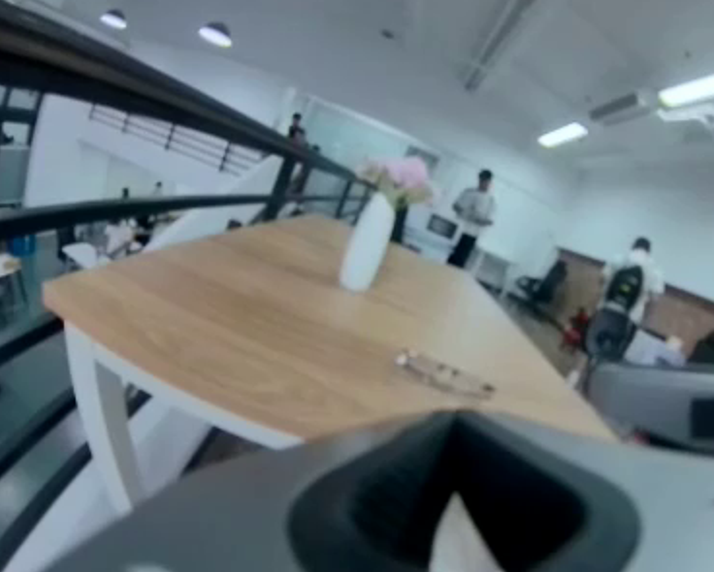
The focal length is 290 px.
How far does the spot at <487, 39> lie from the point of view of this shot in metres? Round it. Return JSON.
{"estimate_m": 2.7}
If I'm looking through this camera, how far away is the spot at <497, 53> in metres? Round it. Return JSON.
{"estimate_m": 2.8}
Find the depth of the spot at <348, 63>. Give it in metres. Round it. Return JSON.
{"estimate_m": 4.4}
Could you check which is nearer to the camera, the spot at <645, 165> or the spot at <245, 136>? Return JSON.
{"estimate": "spot at <245, 136>"}
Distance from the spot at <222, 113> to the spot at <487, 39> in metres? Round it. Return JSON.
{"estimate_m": 3.9}
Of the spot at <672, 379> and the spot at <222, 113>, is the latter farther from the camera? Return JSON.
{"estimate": true}
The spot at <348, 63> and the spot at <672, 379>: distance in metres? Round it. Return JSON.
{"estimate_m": 5.8}
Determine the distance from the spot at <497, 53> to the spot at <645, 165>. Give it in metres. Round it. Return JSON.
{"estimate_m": 3.0}
